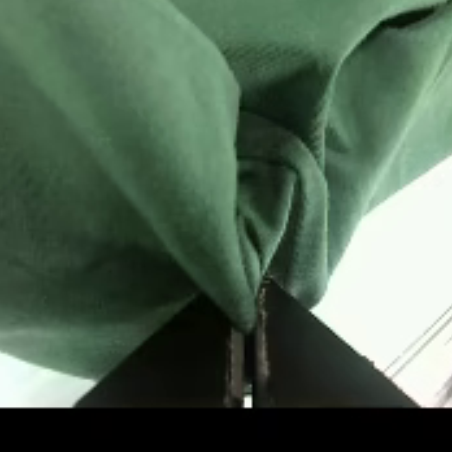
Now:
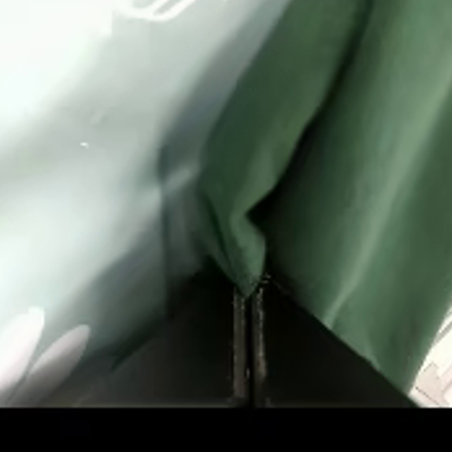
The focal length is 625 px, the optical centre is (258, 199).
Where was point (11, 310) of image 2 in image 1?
out of view
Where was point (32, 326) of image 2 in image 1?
out of view
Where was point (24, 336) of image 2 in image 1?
out of view
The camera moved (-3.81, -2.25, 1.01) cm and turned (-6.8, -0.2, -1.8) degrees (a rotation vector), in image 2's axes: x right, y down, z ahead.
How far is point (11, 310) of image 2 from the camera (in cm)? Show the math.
Same point in image 1: out of view, so can't triangulate
Depth ≈ 15.9 cm
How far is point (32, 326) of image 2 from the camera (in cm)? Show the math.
Same point in image 1: out of view, so can't triangulate
Depth ≈ 16.6 cm
